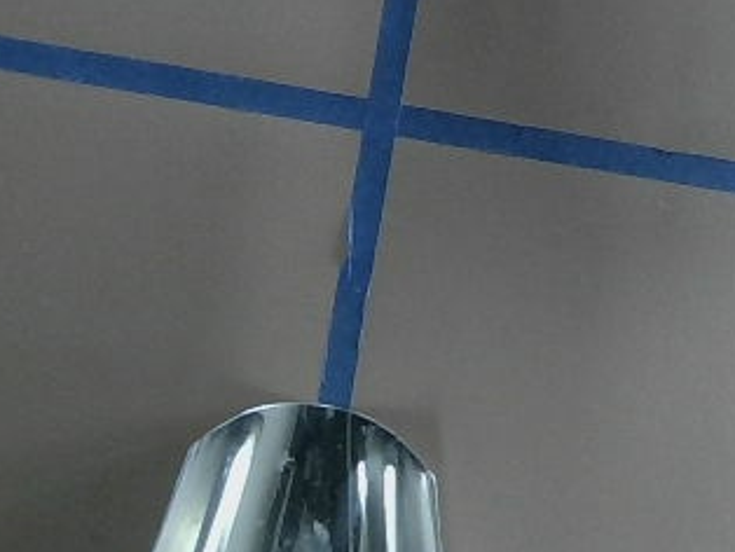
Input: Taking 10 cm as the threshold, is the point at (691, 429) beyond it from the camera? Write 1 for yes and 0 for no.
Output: 1
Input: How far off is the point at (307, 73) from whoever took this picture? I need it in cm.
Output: 33.0 cm
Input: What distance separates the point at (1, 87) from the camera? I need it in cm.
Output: 33.0 cm
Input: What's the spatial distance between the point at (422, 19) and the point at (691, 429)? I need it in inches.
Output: 6.0 in
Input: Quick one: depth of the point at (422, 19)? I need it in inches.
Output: 13.1 in
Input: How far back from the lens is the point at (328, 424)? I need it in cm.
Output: 32.2 cm
